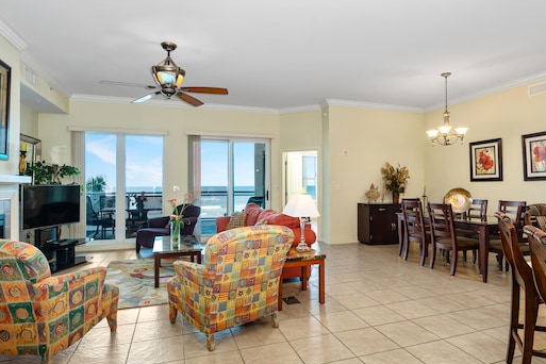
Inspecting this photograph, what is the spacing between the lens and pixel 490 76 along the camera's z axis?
4.81 metres

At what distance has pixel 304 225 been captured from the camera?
347cm

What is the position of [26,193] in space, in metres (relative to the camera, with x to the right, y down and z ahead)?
(-3.13, 0.15, 4.04)

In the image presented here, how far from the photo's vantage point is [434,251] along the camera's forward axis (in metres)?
4.38

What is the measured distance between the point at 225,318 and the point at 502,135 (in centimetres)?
544

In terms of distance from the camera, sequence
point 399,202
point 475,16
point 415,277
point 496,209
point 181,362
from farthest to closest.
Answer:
point 399,202 → point 496,209 → point 415,277 → point 475,16 → point 181,362

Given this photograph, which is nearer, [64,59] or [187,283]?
[187,283]

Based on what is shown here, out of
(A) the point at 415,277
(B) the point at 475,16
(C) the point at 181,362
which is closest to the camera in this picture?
(C) the point at 181,362

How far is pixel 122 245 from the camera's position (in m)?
6.01

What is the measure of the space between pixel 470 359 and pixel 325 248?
12.5ft

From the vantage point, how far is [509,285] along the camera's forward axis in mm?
3579

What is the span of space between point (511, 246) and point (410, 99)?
16.8ft

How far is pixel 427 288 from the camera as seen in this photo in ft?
11.5

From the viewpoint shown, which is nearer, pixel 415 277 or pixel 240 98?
pixel 415 277

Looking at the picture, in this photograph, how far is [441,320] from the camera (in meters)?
2.68

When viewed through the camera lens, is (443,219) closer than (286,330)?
No

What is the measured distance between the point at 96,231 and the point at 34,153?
166 centimetres

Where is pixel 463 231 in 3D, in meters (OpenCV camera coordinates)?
(2.84, 0.74, 4.56)

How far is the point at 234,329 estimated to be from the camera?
258cm

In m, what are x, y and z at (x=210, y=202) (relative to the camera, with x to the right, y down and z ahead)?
(-1.32, 0.45, 6.63)

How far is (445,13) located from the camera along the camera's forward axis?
10.3 ft

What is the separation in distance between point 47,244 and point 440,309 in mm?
4989

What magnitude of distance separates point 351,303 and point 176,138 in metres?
4.68
